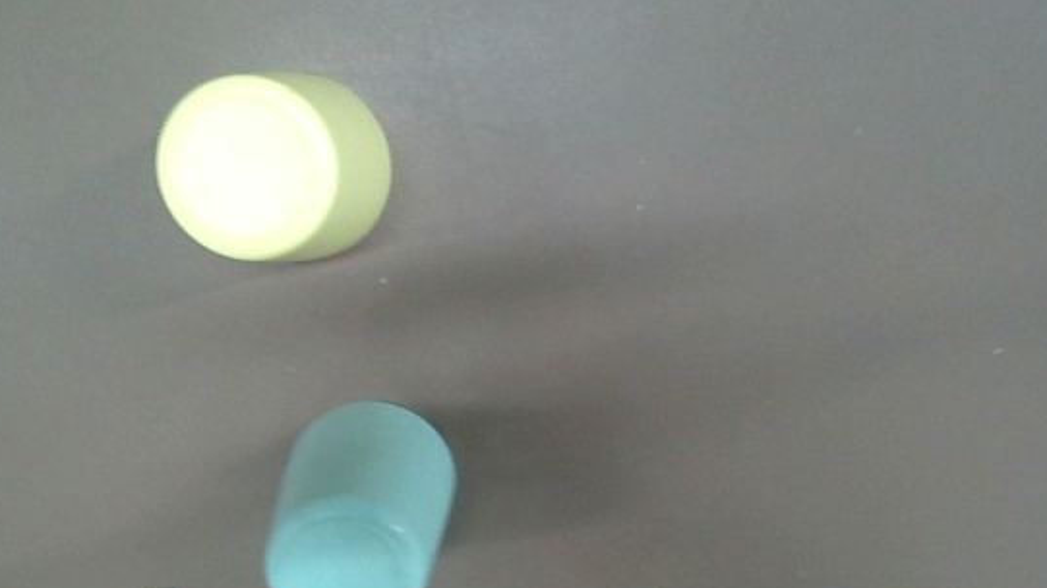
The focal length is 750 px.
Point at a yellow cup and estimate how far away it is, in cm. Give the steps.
Pixel: (271, 163)
Edges: (273, 74), (273, 260)
Apparent size = 260 - 74 = 186 px
Physical size: about 5.7 cm
Depth = focal length * physical size / apparent size = 750 * 5.7 / 186 = 23.0 cm
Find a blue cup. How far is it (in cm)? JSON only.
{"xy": [366, 492], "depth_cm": 26.7}
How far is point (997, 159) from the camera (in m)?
0.310
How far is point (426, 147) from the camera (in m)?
0.309
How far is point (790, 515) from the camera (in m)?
0.346
